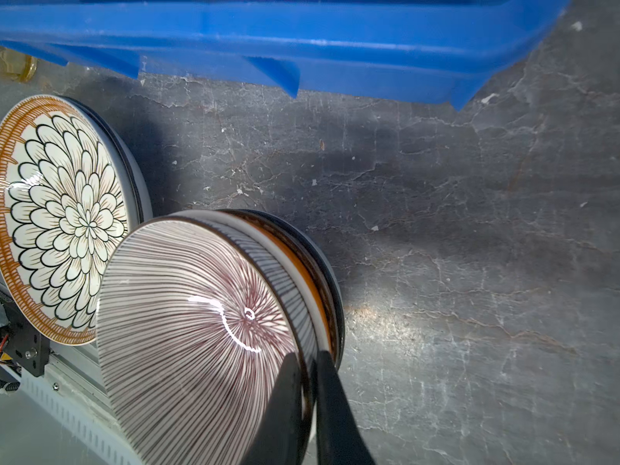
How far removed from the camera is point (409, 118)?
6.38 inches

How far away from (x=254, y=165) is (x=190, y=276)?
0.096 metres

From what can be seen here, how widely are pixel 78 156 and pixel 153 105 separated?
0.307ft

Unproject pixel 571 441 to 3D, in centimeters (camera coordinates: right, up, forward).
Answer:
(15.2, -11.3, 15.7)

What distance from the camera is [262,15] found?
8.5 cm

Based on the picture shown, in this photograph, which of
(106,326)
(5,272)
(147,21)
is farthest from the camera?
(5,272)

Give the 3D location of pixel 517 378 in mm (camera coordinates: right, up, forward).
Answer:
(126, -82, 162)

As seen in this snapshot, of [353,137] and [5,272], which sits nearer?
[353,137]

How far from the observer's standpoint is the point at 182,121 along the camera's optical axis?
0.222 metres

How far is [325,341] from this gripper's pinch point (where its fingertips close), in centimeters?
1.2

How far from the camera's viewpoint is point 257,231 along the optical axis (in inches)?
4.22

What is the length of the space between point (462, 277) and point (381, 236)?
54 millimetres

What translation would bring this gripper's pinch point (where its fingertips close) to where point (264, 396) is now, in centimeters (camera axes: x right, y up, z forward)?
(-2.3, -3.5, 4.6)

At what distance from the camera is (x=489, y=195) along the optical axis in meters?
0.153

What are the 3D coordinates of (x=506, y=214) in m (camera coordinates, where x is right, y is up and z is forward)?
(0.114, 0.010, 0.152)

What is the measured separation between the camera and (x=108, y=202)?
0.243m

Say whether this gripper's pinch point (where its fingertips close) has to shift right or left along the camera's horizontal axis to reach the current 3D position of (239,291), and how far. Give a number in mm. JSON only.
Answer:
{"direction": "left", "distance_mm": 38}

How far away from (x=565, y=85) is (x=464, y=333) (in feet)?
0.464

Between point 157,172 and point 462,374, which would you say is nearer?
point 462,374

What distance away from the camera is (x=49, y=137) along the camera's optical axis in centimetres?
24.4

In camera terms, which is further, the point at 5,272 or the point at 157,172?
the point at 5,272

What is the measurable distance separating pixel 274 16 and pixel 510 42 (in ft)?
0.226

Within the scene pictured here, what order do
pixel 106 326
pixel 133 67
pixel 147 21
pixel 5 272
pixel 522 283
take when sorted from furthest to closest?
pixel 5 272 > pixel 133 67 > pixel 522 283 > pixel 106 326 > pixel 147 21

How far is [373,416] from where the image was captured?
19.7 centimetres

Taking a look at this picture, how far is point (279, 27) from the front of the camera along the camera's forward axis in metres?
0.083

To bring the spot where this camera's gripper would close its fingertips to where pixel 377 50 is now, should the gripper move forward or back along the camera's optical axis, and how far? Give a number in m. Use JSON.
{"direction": "back", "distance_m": 0.020}

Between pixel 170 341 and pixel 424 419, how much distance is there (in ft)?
0.566
